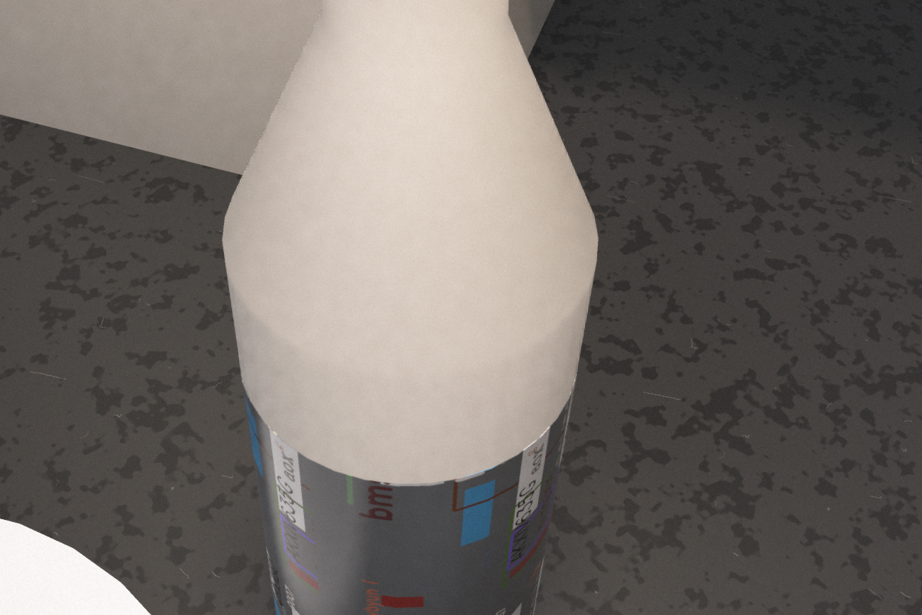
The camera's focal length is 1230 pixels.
From the camera's viewpoint, the closer of the surface at (x=536, y=65) and the surface at (x=412, y=188) is the surface at (x=412, y=188).
The straight-line distance between the surface at (x=412, y=188) and the surface at (x=544, y=29) is 17 inches.
The distance from the camera to the surface at (x=522, y=343) comes out to 9 inches.
The picture puts the surface at (x=140, y=122) at a depth of 21 inches.
Going straight from the surface at (x=140, y=122) to the surface at (x=534, y=586) covers 12 inches.
